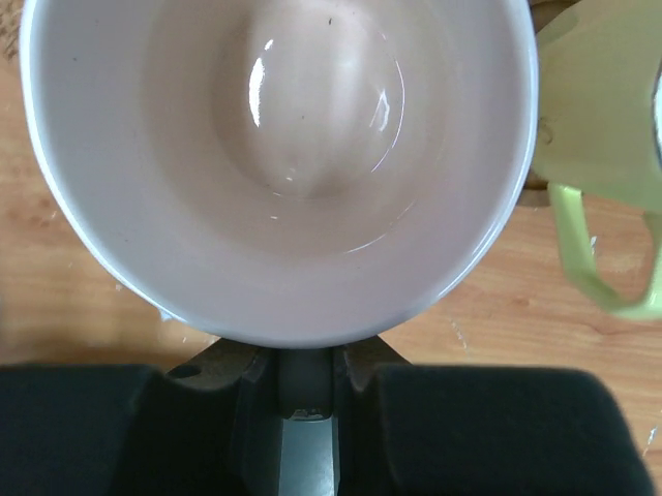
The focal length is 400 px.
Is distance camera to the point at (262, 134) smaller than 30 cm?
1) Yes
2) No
1

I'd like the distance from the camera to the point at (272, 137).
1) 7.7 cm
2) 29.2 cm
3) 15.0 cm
3

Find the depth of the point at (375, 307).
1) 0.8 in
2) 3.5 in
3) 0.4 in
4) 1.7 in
2

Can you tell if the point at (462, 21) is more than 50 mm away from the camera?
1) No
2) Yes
2

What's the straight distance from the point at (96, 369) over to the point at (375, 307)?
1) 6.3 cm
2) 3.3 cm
1

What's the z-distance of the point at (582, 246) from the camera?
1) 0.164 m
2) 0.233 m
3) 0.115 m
1

